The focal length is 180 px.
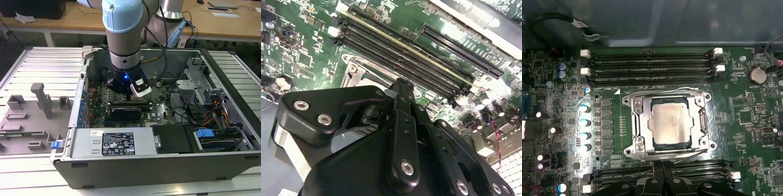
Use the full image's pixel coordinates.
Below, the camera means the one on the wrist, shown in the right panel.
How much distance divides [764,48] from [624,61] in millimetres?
171

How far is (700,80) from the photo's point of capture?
0.690 feet

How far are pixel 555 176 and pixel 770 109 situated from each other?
0.25 metres

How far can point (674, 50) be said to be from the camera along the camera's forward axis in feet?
0.71

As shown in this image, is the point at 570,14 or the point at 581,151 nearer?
the point at 570,14

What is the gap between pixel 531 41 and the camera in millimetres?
179

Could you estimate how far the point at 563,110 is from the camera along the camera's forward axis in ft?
0.62

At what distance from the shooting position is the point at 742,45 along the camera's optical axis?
0.738 feet

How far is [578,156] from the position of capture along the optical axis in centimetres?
18.3

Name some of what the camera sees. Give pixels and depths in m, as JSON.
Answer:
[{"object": "cpu cover", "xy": [639, 125], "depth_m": 0.191}]

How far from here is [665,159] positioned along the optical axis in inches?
7.50

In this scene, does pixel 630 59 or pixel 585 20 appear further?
pixel 630 59

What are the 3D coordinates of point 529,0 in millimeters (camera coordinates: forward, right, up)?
(132, -92, 73)

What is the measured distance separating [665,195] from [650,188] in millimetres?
17

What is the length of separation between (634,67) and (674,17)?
6.9cm

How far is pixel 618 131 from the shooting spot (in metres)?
0.19

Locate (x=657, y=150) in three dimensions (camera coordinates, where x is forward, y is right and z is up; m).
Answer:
(0.188, 0.005, -0.056)

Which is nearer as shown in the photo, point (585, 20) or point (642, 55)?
point (585, 20)
